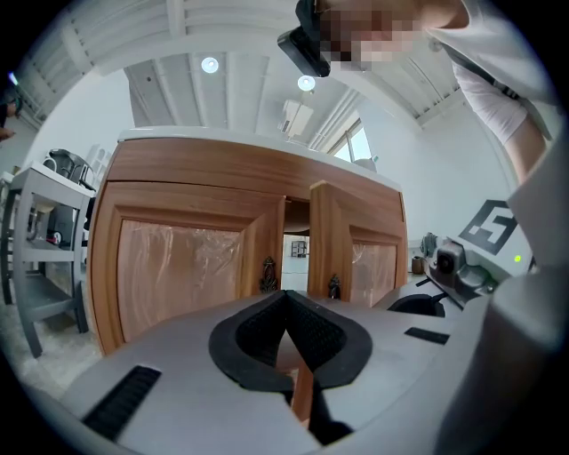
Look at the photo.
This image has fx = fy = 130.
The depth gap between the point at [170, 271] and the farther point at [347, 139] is 420 centimeters.
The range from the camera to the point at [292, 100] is 400 centimeters.
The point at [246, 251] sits 16 centimeters from the camera.
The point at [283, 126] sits 470 centimeters from the camera.
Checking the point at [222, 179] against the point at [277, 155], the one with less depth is the point at [222, 179].
